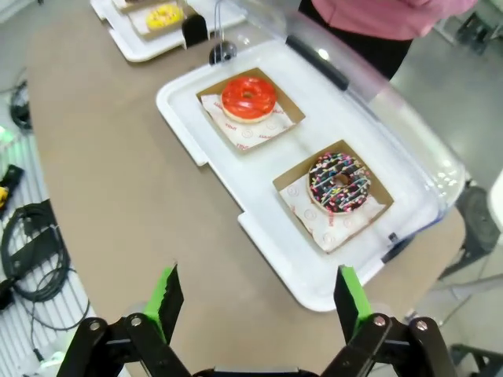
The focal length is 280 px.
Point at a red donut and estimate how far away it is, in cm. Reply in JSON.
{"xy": [248, 97], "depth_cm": 46.3}
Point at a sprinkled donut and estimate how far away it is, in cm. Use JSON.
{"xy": [339, 182], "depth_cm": 40.9}
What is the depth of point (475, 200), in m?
1.00
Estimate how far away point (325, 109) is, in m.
0.50
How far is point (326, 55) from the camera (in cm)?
29.8
